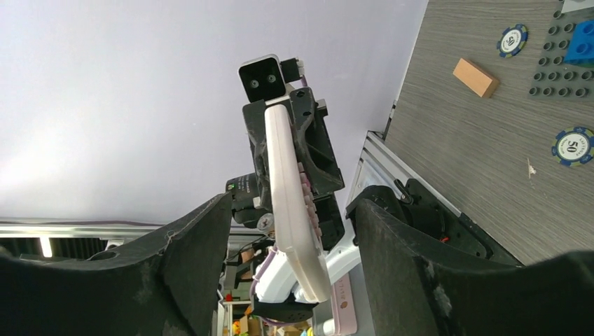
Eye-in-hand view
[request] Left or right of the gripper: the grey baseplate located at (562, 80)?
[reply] right
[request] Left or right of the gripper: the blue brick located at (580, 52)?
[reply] right
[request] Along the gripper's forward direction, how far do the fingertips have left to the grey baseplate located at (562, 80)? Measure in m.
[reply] 0.189
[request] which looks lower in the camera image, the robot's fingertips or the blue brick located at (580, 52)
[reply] the robot's fingertips
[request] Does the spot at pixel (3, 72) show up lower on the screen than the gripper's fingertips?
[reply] no
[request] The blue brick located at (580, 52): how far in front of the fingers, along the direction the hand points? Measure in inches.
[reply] 6.5
